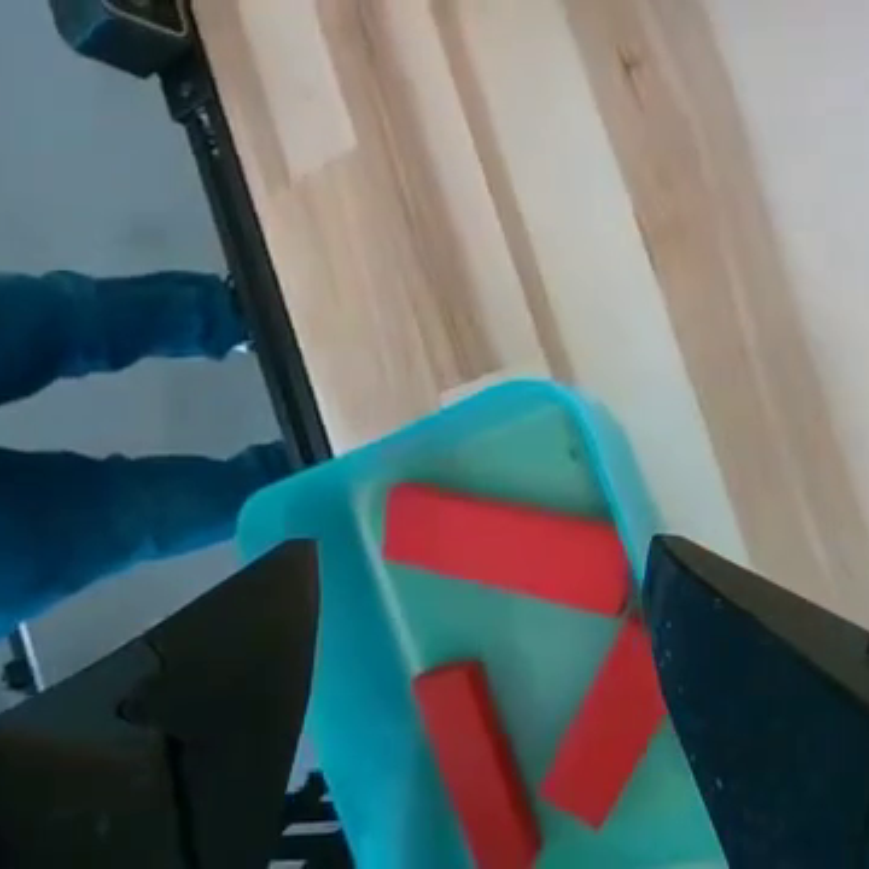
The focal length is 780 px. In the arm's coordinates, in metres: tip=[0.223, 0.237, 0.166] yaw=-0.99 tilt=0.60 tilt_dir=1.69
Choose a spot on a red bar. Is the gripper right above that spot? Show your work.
Red bar: pixel (488, 797)
Where the gripper would land: (716, 455)
Error right in the image ≈ -0.071 m
Error up in the image ≈ -0.130 m
Image right, in the arm's axes = (cos(yaw), sin(yaw)) = (cos(-0.99), sin(-0.99)) = (0.549, -0.836)
Image up, in the arm's axes = (-sin(yaw), cos(yaw)) = (0.836, 0.549)
Move = error right · image right + error up · image up = -0.071 · (0.549, -0.836) + (-0.130) · (0.836, 0.549) = (-0.148, -0.012) m
New position = tip + move = (0.223, 0.237) + (-0.148, -0.012) = (0.075, 0.225) m
Length of the move = √((-0.148)² + (-0.012)²) = 0.148 m
Lined up (within 0.02 m)? 0.148 ≥ 0.02, so no
